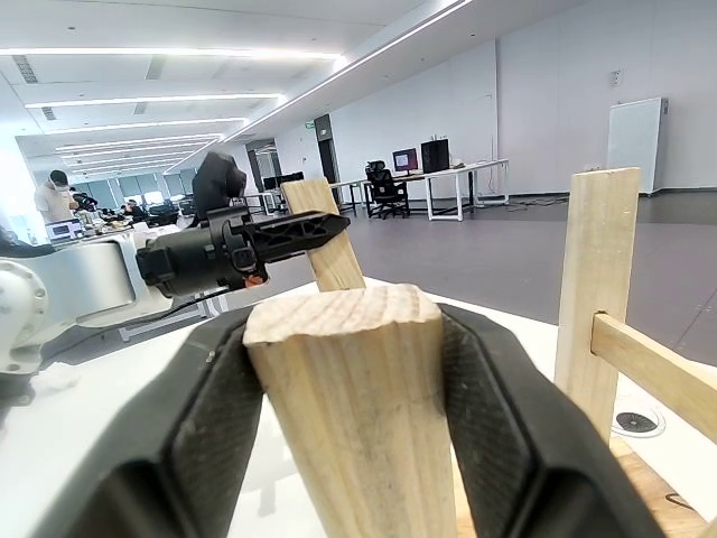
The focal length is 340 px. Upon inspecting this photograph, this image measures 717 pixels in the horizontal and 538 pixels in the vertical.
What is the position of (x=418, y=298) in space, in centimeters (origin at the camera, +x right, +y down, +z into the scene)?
(1.6, 0.3, 8.7)

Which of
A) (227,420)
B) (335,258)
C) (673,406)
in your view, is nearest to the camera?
(227,420)

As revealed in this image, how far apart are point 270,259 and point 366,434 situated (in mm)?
185

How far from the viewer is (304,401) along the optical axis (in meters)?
0.08

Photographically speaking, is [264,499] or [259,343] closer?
[259,343]

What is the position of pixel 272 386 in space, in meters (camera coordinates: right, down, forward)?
(-0.020, 0.023, 0.081)

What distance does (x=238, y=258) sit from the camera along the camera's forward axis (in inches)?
9.23

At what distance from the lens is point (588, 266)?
19.4cm

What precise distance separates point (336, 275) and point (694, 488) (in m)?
0.30

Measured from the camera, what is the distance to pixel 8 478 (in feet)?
1.17

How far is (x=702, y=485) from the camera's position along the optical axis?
23.8cm

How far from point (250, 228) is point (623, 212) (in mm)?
231

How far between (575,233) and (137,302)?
0.913 feet

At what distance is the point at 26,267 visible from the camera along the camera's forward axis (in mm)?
211

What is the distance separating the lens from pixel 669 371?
17.0 cm

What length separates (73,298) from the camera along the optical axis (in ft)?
0.71

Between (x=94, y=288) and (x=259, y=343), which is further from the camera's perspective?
(x=94, y=288)

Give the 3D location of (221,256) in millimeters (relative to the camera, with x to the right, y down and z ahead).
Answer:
(-95, -23, 238)

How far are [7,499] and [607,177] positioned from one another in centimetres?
57.1

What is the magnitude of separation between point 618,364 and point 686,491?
14.5cm

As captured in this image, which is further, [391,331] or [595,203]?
[595,203]

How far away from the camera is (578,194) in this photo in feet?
0.62

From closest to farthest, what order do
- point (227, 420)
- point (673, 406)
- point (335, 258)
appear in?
1. point (227, 420)
2. point (673, 406)
3. point (335, 258)
